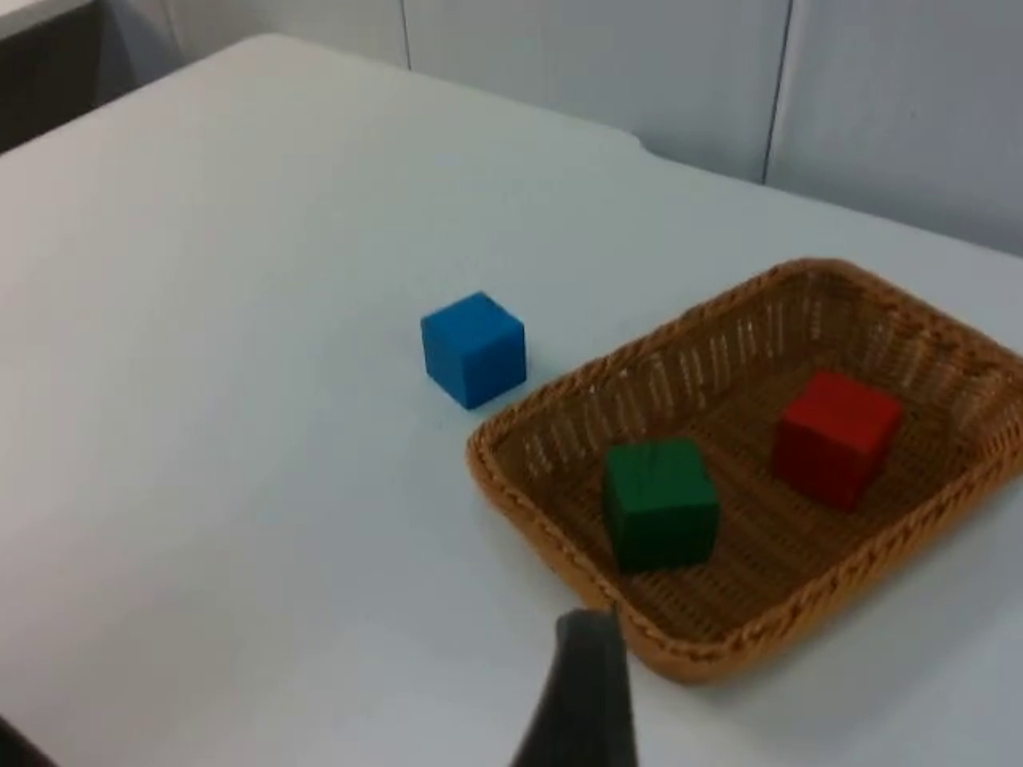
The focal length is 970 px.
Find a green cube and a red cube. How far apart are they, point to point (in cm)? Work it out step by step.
Green cube: pixel (662, 510), depth: about 48.8 cm
Red cube: pixel (836, 430), depth: about 52.0 cm
Offset in the image plane: about 10.5 cm
Depth offset = 52.0 - 48.8 = 3.2 cm
Straight-line distance = sqrt(offset in the image plane^2 + depth offset^2) = sqrt(10.5^2 + 3.2^2) = 11.0 cm
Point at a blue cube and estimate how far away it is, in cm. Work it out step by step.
Position in the image: (473, 342)
Edge pixels: (452, 303), (498, 395)
Span in the image = sqrt((498 - 452)^2 + (395 - 303)^2) = 103 px
True span: about 6.7 cm
Depth = focal length * true span / span in the image = 970 * 6.7 / 103 = 63.1 cm
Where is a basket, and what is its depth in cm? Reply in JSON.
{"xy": [712, 379], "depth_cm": 61.0}
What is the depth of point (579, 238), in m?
0.78
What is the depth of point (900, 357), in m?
0.60
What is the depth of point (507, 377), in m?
0.64
